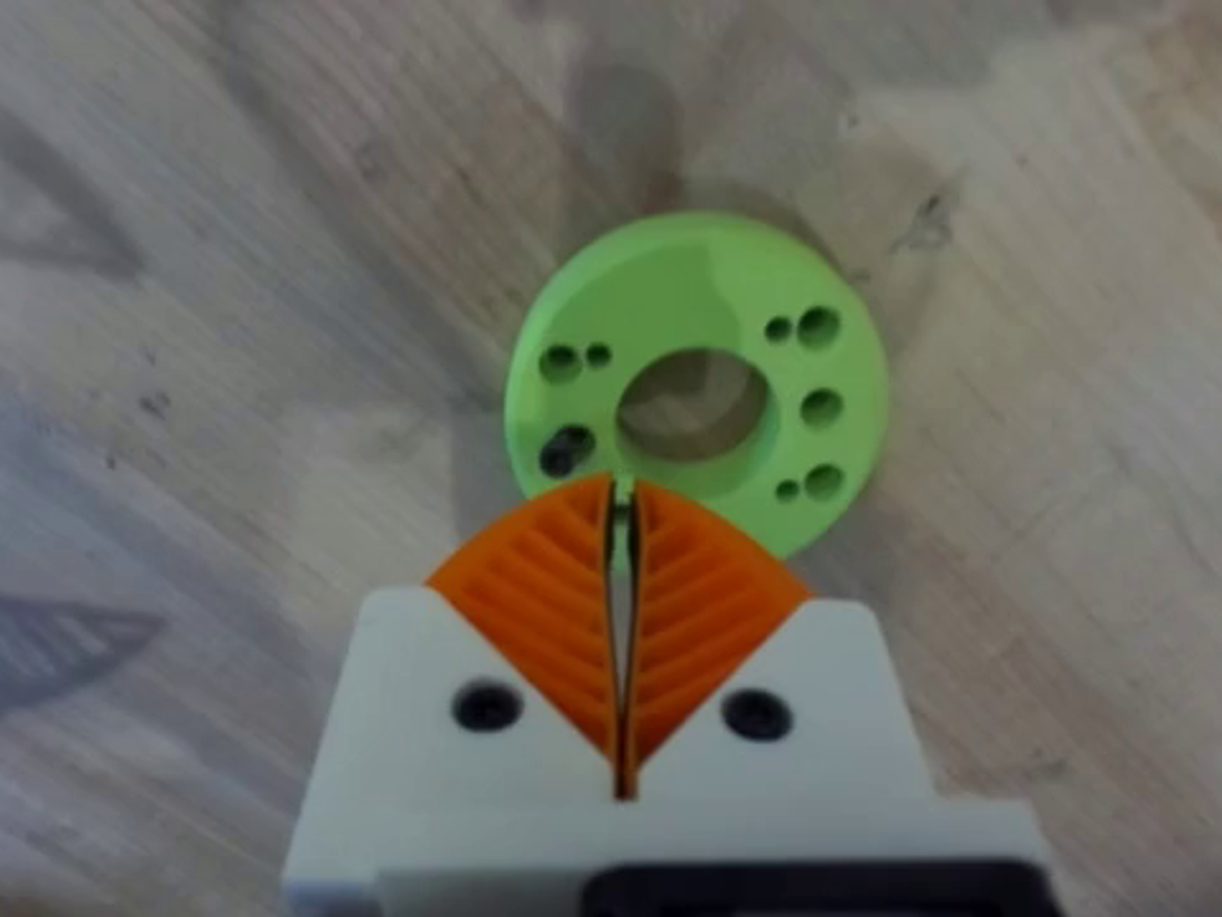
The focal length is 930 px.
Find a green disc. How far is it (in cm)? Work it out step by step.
Pixel: (693, 281)
Edges: (522, 329), (883, 416)
Size in pixels = √((883 - 522)² + (416 - 329)²) = 371 px
True size ≈ 8.6 cm
Depth = focal length × true size / size in pixels = 930 × 8.6 / 371 = 21.6 cm
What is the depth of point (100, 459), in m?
0.236
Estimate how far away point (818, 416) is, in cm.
21.9
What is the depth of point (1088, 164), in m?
0.205
